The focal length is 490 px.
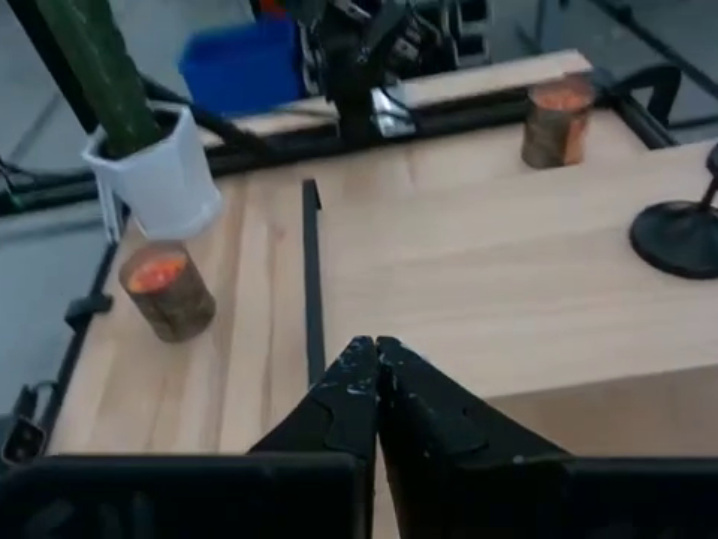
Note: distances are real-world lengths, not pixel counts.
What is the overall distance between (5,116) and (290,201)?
3.355 metres

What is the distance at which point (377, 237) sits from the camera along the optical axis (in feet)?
1.298

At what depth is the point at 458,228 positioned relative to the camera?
0.390 metres

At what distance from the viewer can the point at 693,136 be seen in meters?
1.923

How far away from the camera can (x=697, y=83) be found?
2156mm

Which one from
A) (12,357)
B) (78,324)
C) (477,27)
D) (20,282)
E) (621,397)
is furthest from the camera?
(477,27)

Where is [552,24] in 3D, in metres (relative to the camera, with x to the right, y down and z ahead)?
(1.018, -1.293, 2.629)

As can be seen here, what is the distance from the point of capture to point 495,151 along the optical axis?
68.8 cm

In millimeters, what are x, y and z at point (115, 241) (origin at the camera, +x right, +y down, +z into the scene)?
(-350, -40, 670)

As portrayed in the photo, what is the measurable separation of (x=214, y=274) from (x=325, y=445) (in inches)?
22.40

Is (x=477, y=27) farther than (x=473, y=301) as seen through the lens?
Yes

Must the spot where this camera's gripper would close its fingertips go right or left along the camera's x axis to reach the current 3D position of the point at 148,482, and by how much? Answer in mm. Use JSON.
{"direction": "left", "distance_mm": 18}

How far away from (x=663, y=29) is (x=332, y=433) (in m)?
3.124

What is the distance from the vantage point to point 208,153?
0.760m

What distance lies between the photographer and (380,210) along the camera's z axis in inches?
16.43

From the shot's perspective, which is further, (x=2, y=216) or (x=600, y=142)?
(x=2, y=216)

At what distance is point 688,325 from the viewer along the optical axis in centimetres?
30.5

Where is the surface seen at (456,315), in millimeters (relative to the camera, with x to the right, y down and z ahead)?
(65, 31, 333)

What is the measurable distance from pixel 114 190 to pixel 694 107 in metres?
2.277

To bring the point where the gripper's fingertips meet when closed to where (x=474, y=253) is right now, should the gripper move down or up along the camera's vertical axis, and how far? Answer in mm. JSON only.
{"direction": "up", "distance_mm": 31}

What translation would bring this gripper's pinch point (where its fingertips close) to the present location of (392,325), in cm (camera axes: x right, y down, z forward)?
(2.0, 1.9, 22.5)

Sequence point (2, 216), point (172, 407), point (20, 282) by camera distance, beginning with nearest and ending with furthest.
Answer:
point (172, 407), point (2, 216), point (20, 282)

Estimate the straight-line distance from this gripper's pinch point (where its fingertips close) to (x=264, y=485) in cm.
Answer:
7.6

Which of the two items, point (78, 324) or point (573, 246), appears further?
point (78, 324)

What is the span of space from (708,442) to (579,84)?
424 mm

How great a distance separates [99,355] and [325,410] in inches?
21.96

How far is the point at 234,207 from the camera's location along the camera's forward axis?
0.688m
